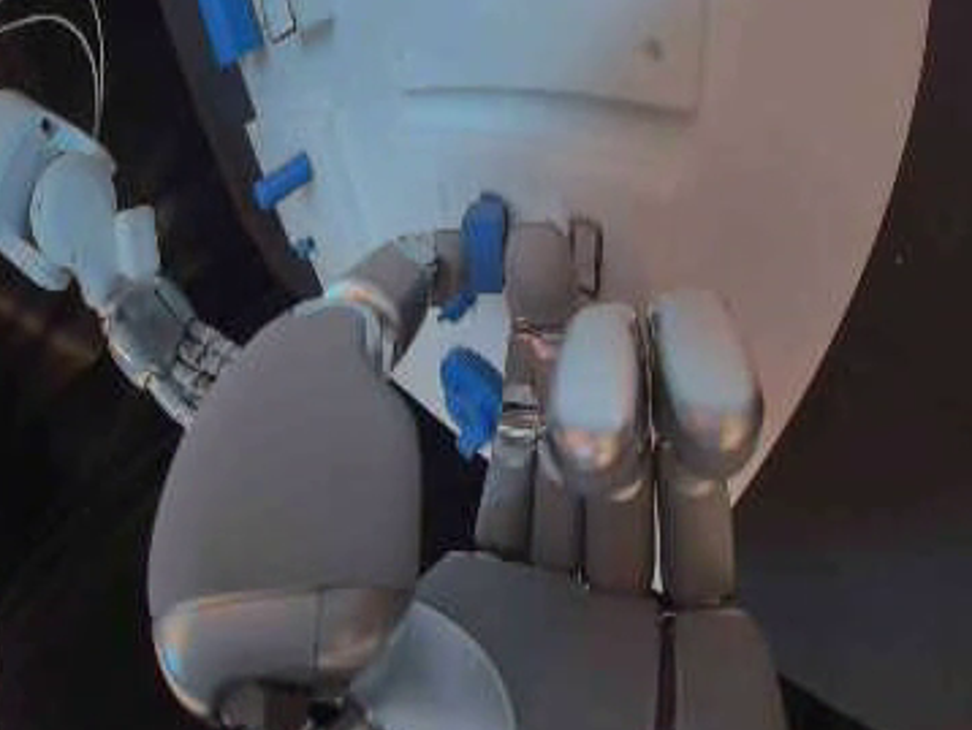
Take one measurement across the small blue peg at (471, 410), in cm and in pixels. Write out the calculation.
Physical size ~ 6.5 cm
Endpoints: (471, 348), (471, 457)
Apparent size = 457 - 348 = 109 px
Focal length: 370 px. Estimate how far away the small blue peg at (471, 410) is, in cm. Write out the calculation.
Distance from the camera = focal length * physical size / apparent size = 370 * 6.5 / 109 = 22.1 cm
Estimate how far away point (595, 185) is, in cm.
10.1
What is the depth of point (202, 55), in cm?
32.2
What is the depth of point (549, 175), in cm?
11.0
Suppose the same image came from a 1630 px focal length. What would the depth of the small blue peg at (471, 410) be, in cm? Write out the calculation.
Distance from the camera = focal length * physical size / apparent size = 1630 * 6.5 / 109 = 97.2 cm
